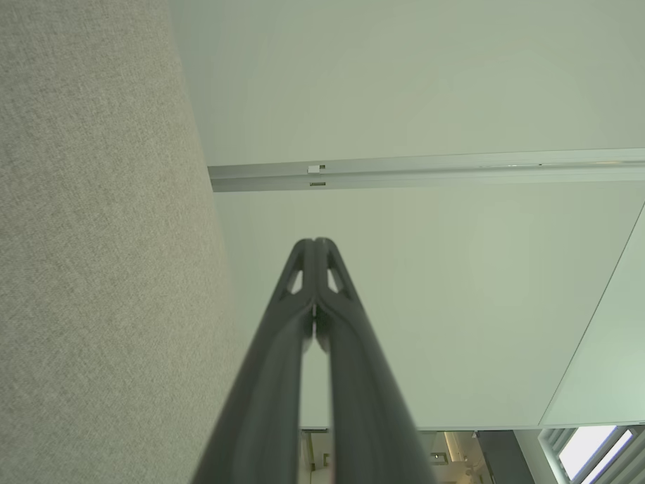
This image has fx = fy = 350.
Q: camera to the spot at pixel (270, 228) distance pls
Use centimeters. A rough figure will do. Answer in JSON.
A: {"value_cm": 79}
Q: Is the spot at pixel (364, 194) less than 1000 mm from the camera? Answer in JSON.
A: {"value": true}
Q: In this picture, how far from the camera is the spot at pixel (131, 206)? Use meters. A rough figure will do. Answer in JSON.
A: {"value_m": 0.23}
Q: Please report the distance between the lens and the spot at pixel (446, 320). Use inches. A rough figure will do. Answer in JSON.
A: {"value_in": 37}
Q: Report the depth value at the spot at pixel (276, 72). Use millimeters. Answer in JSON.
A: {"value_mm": 620}
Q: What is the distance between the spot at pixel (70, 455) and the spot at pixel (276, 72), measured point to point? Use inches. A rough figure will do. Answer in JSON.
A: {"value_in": 24}
